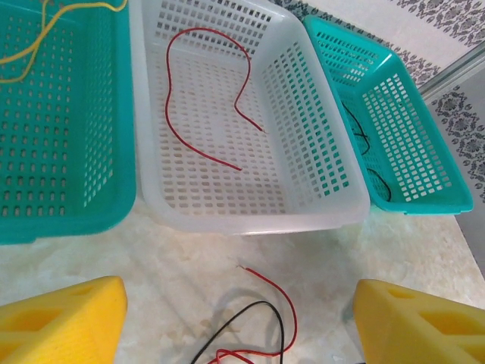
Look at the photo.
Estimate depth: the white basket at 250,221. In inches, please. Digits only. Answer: 10.2
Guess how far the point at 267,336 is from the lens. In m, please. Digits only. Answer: 0.334
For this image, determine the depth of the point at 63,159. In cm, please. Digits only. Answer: 30.7
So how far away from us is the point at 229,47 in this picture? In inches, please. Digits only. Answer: 18.7
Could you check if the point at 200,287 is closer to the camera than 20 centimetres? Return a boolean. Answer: false
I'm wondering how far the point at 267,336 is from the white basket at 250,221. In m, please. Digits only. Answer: 0.159
